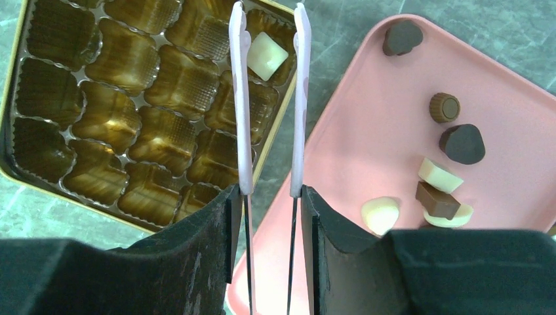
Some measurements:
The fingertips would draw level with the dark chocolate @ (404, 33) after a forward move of 12.6cm.
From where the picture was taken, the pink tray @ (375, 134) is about 24.5cm away.
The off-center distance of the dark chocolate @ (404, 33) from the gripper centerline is 9.6cm to the right.
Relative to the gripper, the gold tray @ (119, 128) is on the left.
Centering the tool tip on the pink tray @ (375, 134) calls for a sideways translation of 8.5cm to the right.
